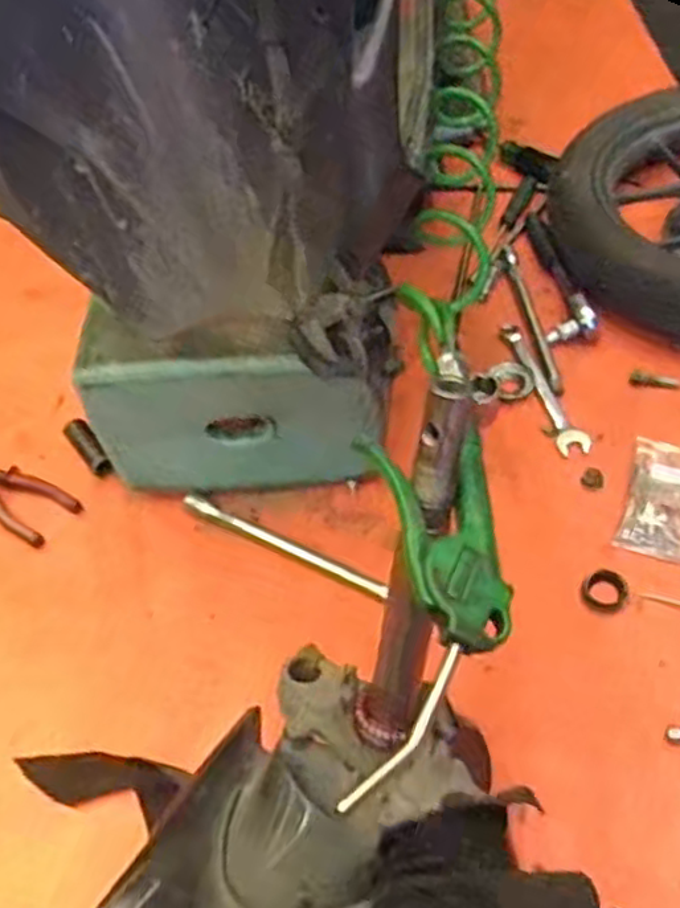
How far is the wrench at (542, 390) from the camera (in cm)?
90.2
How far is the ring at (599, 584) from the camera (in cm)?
74.2
